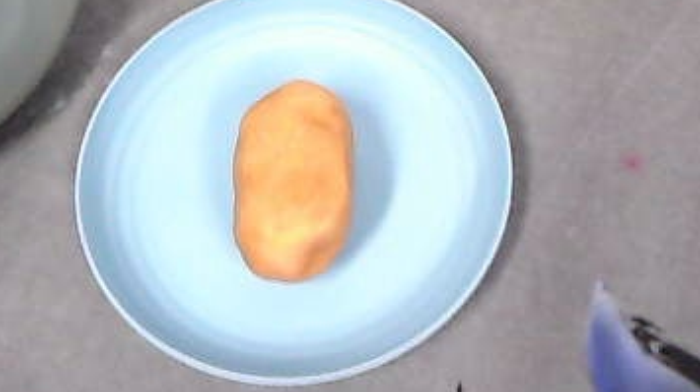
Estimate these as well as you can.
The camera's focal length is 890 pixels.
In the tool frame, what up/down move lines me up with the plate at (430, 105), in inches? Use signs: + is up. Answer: -2.2
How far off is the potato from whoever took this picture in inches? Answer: 14.4
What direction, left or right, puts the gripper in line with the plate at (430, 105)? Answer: right
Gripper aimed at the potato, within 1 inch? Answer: No.
